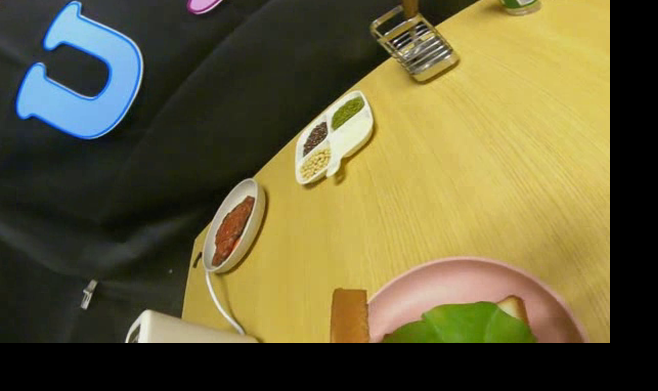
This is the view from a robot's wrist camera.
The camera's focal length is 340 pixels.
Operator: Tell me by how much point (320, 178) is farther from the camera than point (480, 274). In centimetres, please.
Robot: 29.1
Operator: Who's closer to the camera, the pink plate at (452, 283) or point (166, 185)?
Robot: pink plate at (452, 283)
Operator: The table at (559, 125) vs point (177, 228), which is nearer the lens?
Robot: table at (559, 125)
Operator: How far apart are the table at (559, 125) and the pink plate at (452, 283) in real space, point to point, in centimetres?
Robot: 19.0
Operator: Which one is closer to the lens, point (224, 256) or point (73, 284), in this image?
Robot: point (224, 256)
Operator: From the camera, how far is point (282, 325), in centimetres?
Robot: 36.3
